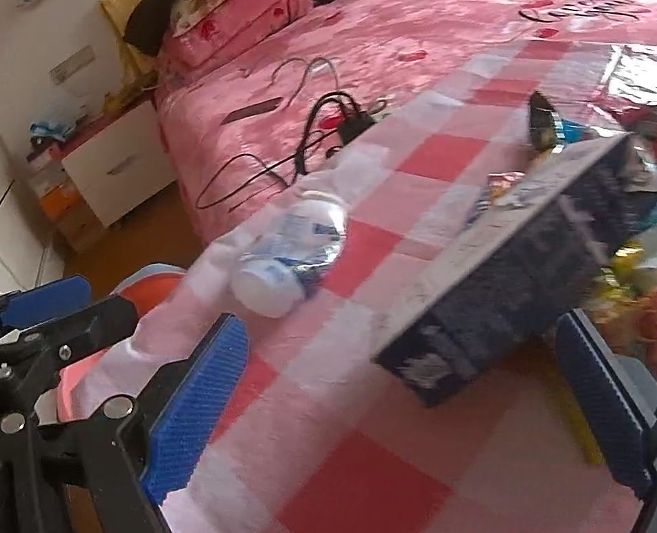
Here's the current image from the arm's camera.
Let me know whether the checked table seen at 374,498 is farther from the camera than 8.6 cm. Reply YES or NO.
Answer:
YES.
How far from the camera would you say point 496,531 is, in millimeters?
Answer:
127 mm.
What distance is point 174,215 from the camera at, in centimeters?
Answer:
177.0 cm.
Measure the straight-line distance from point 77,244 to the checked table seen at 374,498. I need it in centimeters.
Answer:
212.5 cm.
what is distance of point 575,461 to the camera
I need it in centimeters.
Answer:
13.1 cm.
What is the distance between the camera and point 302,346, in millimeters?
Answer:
231 mm.
